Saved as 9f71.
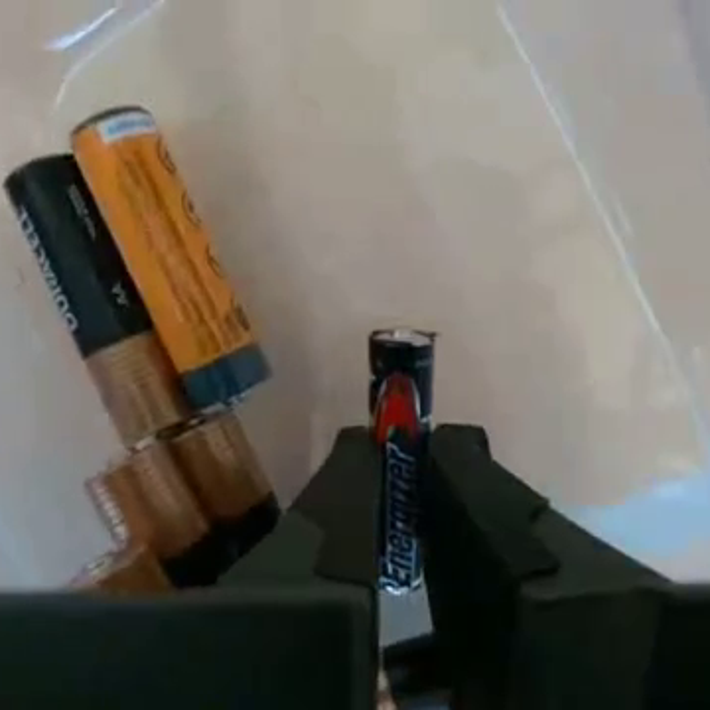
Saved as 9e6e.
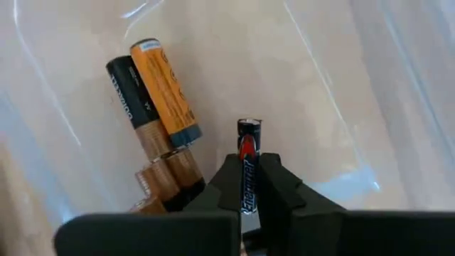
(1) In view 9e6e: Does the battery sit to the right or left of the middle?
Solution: left
